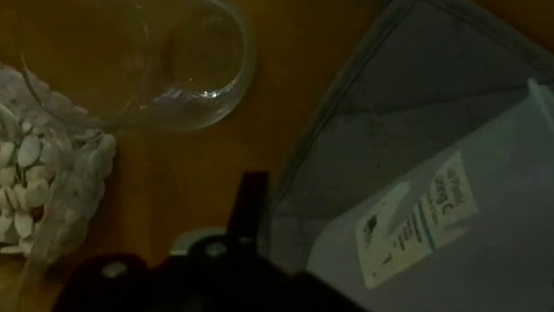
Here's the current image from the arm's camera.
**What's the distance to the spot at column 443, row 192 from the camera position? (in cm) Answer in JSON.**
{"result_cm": 24.4}

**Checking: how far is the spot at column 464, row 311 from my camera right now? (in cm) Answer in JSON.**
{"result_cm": 22.9}

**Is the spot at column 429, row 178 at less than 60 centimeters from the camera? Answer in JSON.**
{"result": true}

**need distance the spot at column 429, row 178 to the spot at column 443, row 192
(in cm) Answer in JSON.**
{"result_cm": 1.4}

